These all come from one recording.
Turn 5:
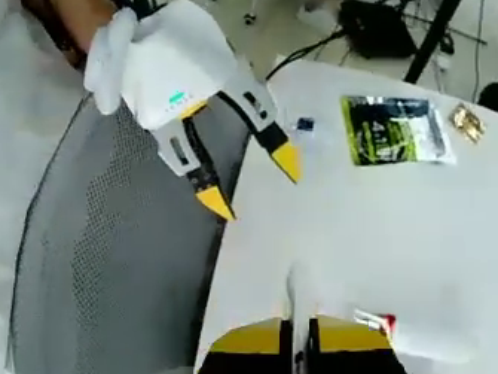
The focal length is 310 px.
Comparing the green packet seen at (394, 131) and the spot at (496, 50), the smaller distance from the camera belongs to the green packet seen at (394, 131).
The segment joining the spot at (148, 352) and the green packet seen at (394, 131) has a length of 41.3 cm.
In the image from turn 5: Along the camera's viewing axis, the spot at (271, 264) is 34.0 cm out.
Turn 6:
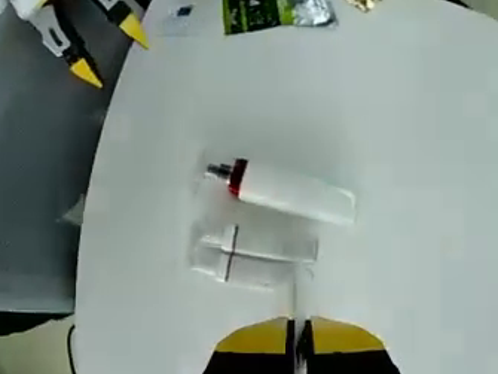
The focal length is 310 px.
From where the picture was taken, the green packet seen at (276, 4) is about 39.7 cm away.
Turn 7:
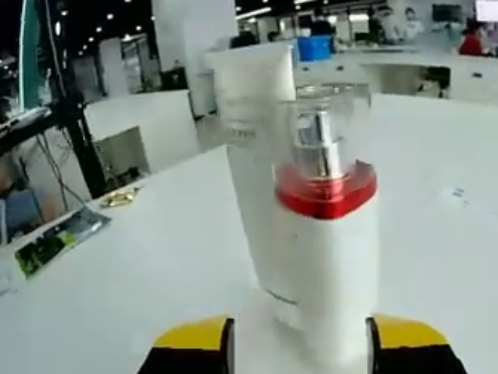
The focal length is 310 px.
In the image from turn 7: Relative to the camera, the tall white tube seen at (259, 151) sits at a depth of 15.7 cm.
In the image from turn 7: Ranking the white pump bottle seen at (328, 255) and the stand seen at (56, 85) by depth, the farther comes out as the stand.
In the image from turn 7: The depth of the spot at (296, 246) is 14.2 cm.
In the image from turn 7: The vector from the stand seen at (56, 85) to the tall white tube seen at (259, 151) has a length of 68.4 cm.
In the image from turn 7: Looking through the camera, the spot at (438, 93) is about 294.2 cm away.
